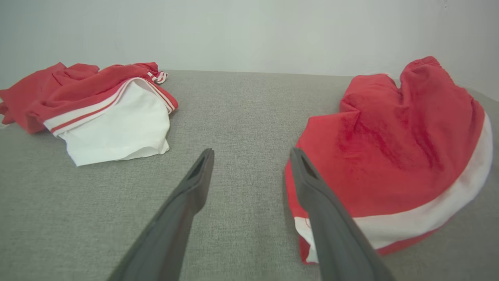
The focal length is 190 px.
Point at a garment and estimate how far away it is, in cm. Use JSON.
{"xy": [393, 148], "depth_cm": 20.9}
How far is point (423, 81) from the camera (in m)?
0.227
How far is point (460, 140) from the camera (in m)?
0.187
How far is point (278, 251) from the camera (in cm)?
15.0
